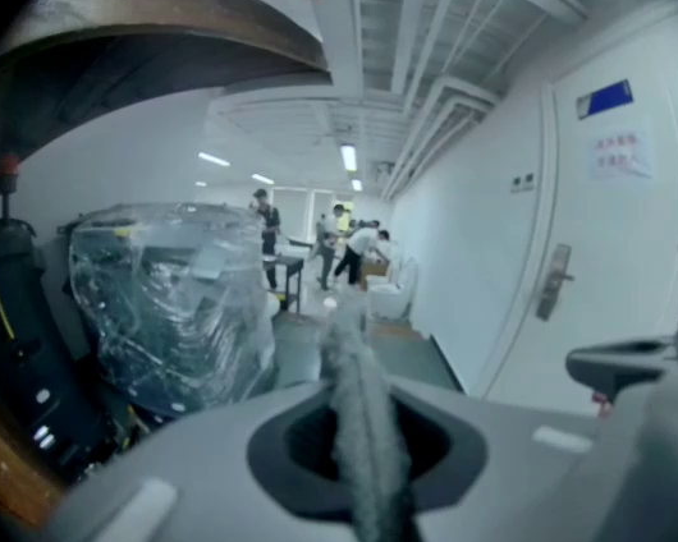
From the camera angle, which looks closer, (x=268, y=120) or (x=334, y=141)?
(x=268, y=120)

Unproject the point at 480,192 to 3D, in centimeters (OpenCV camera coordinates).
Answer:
(109.4, -64.1, 123.2)

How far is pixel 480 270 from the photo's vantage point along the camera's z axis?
1.154 metres

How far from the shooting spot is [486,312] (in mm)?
1000

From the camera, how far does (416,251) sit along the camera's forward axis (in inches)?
113.96

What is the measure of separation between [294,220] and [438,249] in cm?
357.6

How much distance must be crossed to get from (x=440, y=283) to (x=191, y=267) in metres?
1.999

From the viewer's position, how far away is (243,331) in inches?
28.13

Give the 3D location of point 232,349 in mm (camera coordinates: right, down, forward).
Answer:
(-394, 281, 631)

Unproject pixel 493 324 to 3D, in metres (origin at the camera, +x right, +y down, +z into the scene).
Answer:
(0.916, 0.313, 0.915)

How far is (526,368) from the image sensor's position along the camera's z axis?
1.913 feet

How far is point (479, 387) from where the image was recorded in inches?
34.41

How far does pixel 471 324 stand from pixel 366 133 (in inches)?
116.62

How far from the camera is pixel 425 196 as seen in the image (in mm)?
2756

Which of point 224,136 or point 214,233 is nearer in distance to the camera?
point 214,233

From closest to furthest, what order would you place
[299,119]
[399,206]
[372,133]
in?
[299,119] < [372,133] < [399,206]

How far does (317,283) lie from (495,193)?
3.284 metres

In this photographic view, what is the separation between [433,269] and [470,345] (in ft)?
3.834

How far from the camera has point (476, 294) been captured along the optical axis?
115.6 centimetres

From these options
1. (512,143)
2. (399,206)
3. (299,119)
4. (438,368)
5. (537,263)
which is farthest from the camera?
(399,206)

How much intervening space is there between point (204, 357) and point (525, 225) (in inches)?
59.25

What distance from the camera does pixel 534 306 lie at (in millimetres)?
620

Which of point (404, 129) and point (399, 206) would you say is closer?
point (404, 129)
